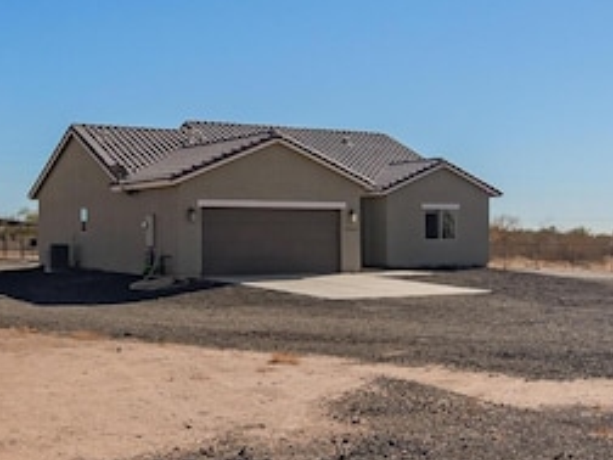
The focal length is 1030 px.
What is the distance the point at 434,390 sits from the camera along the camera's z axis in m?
11.4

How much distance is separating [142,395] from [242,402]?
111cm

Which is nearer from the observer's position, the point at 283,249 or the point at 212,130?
the point at 283,249

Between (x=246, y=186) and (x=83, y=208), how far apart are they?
315 inches

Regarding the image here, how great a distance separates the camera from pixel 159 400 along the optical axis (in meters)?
10.6

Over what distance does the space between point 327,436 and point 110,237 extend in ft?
77.6

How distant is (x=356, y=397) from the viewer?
35.6ft

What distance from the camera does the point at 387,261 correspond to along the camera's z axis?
33807 millimetres

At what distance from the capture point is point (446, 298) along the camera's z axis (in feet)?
76.8

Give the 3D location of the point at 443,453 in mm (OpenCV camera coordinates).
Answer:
(1059, 1741, 8261)

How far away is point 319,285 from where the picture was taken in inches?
1009

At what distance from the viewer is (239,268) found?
28.5 metres

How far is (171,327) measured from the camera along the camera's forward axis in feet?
58.4

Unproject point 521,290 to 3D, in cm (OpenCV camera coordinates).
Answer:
(510, 144, 2519)

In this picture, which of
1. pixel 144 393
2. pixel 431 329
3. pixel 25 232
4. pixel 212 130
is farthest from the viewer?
pixel 25 232

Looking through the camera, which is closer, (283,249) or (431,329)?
(431,329)

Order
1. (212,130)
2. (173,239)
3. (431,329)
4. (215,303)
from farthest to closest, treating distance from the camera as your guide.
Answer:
1. (212,130)
2. (173,239)
3. (215,303)
4. (431,329)

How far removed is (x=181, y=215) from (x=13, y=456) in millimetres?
19372

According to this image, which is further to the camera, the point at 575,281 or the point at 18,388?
the point at 575,281

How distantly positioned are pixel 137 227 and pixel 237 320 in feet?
36.8

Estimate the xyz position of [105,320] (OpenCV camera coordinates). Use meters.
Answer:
(-3.74, 1.67, 19.07)

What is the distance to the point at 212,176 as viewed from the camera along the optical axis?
27.7 m

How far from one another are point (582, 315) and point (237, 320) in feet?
21.7
